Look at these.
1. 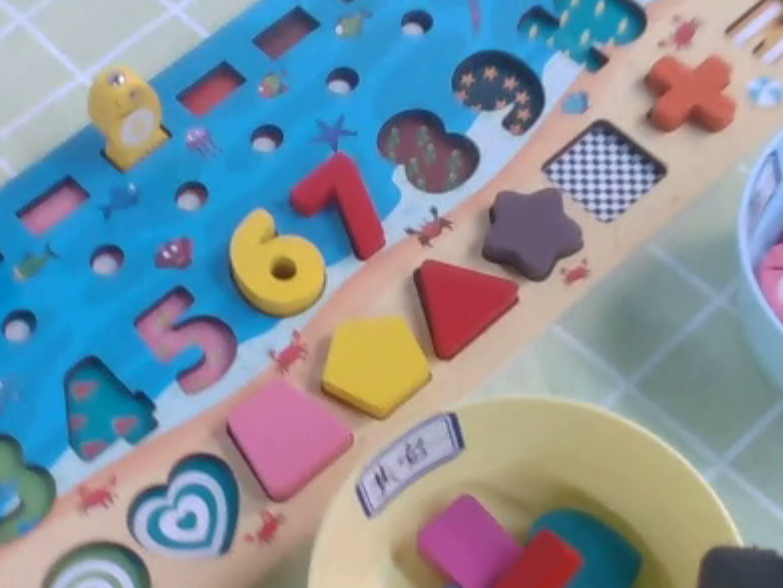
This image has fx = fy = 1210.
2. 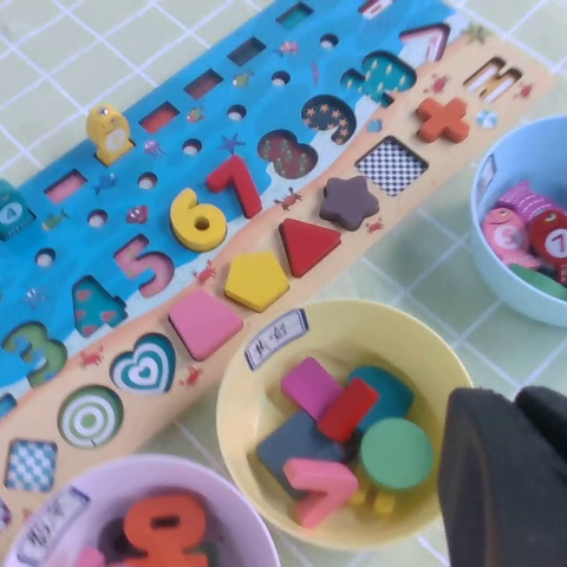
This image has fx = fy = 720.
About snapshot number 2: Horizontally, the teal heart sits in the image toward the left.
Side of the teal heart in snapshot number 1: left.
